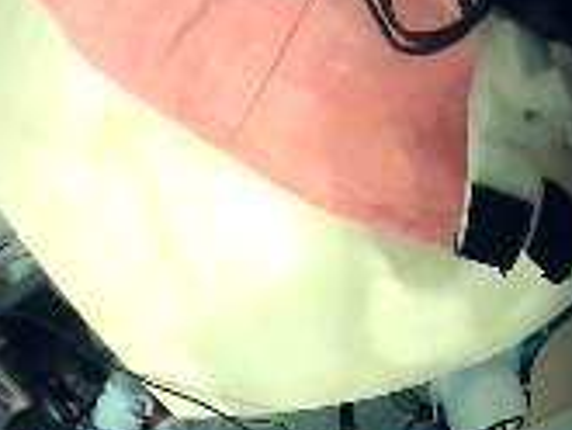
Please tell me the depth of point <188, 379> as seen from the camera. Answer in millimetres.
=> Depth: 274mm.
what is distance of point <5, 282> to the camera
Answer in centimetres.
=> About 124.6cm from the camera.
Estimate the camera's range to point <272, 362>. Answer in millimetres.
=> 245mm.
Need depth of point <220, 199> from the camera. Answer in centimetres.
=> Roughly 19.7cm from the viewpoint.
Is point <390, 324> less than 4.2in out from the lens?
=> no
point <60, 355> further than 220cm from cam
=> no
